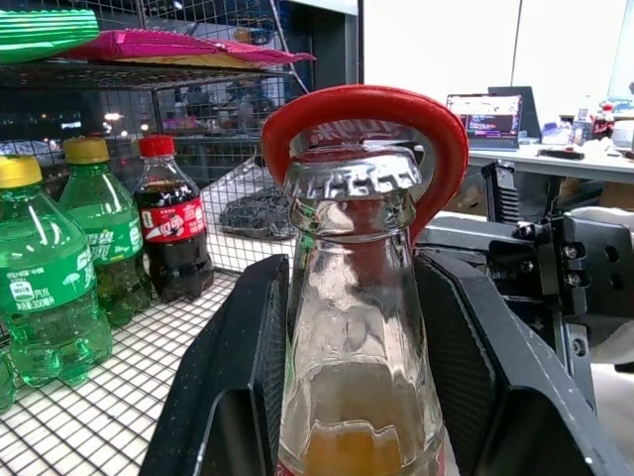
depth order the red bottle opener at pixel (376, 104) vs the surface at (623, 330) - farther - the surface at (623, 330)
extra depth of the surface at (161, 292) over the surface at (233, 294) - 30 cm
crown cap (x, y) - (352, 178)
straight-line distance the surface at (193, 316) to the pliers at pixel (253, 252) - not in view
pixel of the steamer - not in the image
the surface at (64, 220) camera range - 27 cm
